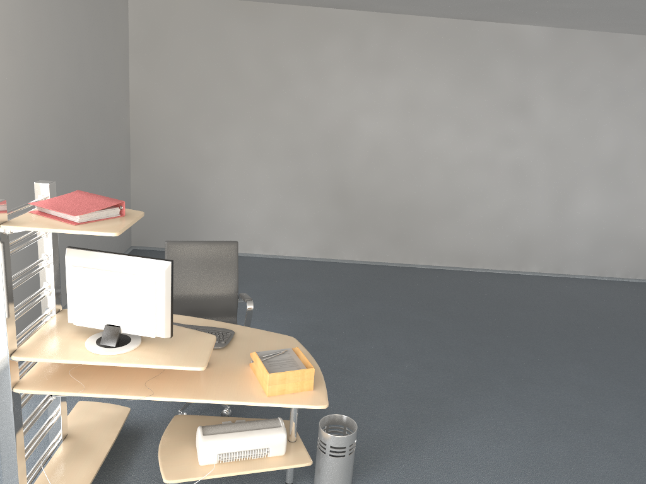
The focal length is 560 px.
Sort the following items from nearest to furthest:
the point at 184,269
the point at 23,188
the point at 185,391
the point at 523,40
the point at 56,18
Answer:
the point at 185,391
the point at 184,269
the point at 23,188
the point at 56,18
the point at 523,40

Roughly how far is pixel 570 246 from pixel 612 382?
2969mm

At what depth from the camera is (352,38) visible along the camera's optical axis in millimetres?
6424

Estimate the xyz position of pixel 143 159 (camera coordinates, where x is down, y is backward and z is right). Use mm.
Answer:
(-997, -6722, -2156)

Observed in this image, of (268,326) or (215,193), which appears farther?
(215,193)

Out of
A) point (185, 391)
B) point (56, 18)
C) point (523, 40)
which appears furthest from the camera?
point (523, 40)

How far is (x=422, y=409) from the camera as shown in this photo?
12.8 feet

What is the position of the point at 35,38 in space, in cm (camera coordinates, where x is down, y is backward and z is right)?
(-153, -421, -216)

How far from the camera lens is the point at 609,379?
15.0ft

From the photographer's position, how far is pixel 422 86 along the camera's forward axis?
259 inches

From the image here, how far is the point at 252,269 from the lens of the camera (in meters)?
6.57

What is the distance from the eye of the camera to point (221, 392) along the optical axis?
8.39 ft

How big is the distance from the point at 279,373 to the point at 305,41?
15.9ft

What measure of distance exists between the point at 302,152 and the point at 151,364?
15.2 feet

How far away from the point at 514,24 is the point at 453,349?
3912 millimetres

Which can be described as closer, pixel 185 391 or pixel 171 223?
pixel 185 391

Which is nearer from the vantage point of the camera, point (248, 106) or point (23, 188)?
point (23, 188)

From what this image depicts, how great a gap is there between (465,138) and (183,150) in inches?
134

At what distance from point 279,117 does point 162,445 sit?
4541 mm

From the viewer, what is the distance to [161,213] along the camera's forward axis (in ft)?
22.7

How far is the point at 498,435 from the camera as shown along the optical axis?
145 inches

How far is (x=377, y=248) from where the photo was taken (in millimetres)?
7099

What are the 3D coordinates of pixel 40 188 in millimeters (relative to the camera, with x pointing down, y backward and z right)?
(-256, -2691, -1361)
